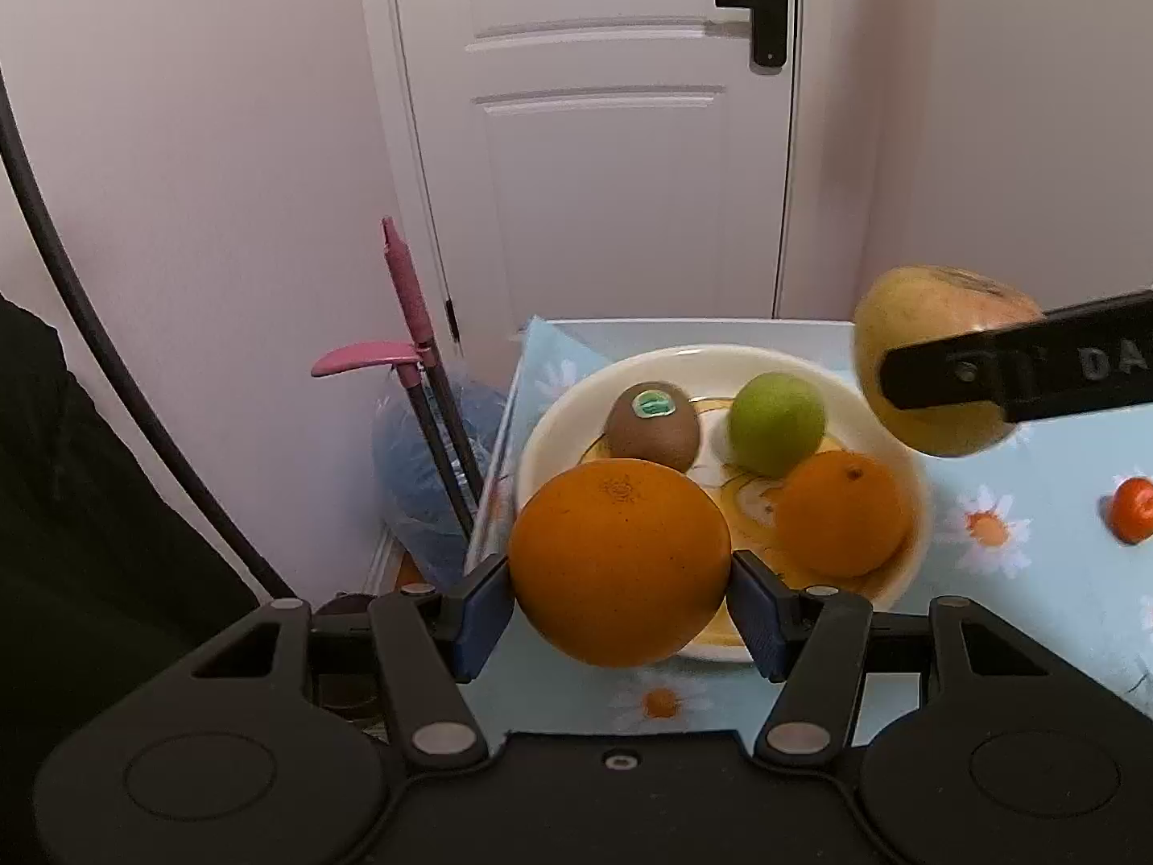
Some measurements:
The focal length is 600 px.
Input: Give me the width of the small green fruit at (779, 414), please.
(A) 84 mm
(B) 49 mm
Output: (B) 49 mm
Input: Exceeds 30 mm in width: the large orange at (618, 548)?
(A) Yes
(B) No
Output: (A) Yes
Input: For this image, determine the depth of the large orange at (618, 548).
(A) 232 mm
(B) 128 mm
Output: (B) 128 mm
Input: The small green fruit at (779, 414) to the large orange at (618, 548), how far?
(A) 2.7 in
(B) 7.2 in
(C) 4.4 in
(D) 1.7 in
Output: (B) 7.2 in
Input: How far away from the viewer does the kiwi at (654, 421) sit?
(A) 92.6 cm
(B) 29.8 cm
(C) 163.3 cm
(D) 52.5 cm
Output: (B) 29.8 cm
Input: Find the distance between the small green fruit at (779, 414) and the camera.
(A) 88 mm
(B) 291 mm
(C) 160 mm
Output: (B) 291 mm
